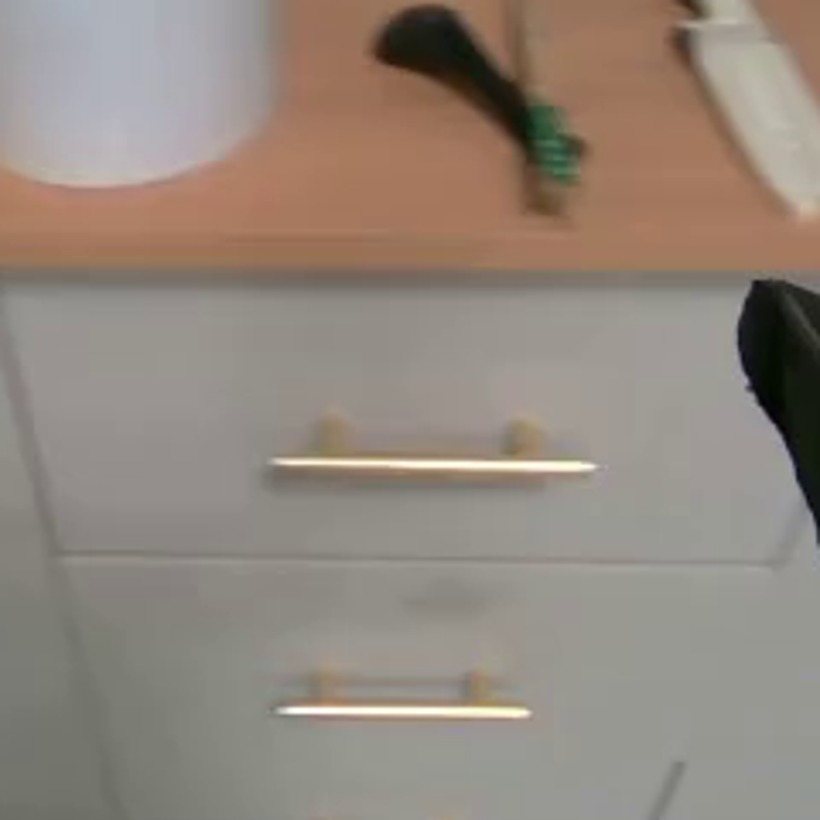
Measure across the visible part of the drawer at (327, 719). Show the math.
Actual size ≈ 36.6 cm
Endpoints: (104, 715), (699, 726)
Size in pixels = √((699 - 104)² + (726 - 715)²) = 595 px
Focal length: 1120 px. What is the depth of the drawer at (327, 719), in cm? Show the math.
Depth = focal length · actual size / size in pixels = 1120 · 36.6 / 595 = 68.9 cm
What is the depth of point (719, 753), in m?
0.700
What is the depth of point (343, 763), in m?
0.731
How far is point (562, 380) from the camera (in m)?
0.488
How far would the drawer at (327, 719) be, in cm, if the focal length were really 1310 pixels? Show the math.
Depth = focal length · actual size / size in pixels = 1310 · 36.6 / 595 = 80.6 cm
